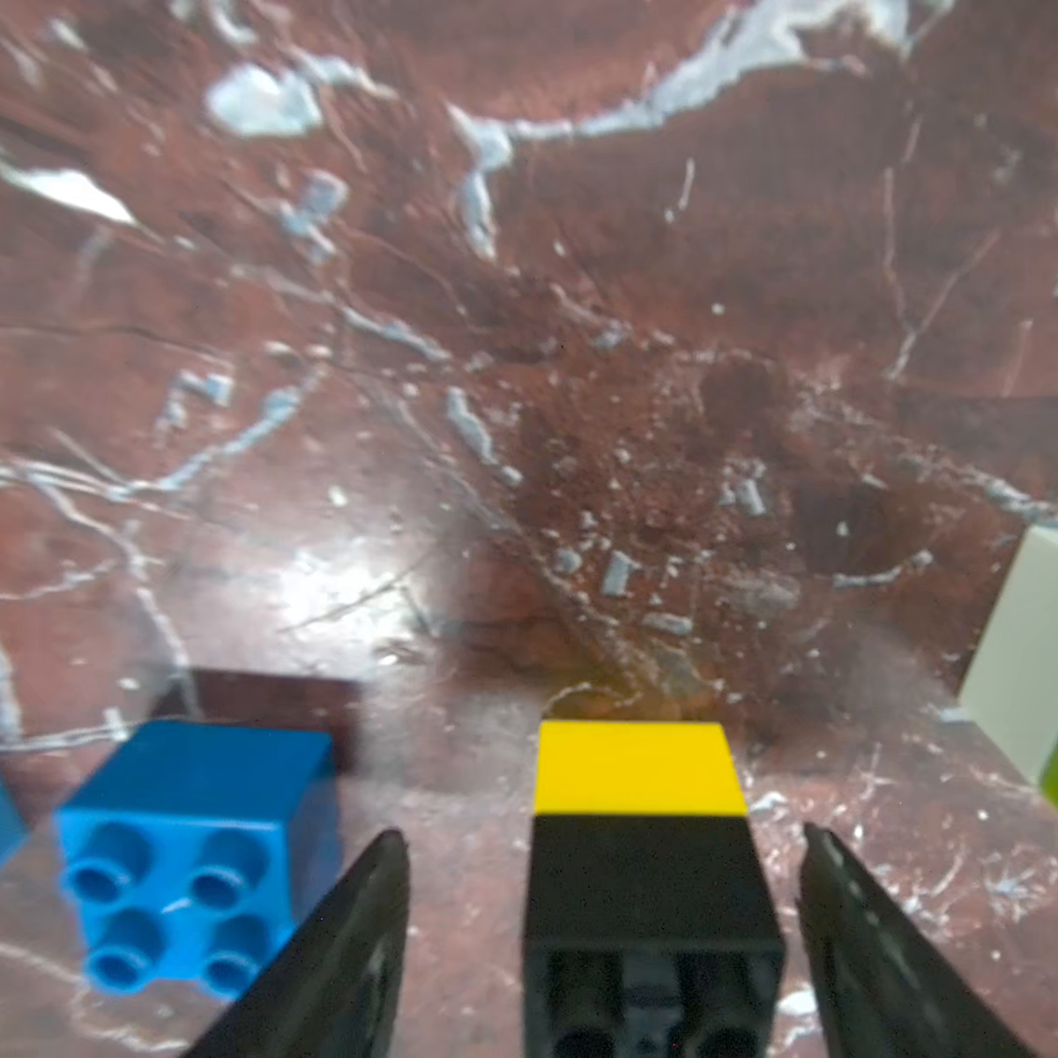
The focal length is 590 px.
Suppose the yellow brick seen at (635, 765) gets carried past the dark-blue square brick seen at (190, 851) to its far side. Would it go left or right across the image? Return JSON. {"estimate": "left"}
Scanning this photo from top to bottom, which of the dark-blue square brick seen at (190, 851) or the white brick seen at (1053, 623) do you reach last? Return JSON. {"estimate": "the dark-blue square brick"}
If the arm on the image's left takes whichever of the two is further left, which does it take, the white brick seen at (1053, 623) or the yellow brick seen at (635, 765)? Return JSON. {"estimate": "the yellow brick"}
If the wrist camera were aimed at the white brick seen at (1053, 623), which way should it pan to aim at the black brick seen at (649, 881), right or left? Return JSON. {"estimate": "left"}
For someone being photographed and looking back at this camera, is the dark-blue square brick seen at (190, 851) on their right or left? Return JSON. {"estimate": "right"}
